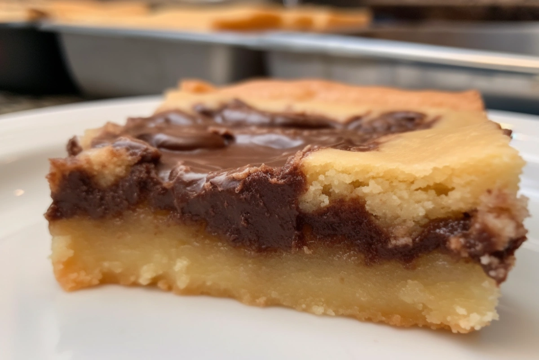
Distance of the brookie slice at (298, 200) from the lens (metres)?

0.09 metres.

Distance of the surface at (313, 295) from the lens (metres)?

0.09 metres.

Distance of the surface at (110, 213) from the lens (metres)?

0.09 metres.

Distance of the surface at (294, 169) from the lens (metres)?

0.09 metres.

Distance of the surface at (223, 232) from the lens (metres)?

0.09 metres.

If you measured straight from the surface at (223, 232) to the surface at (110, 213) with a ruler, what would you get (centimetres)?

2 centimetres.

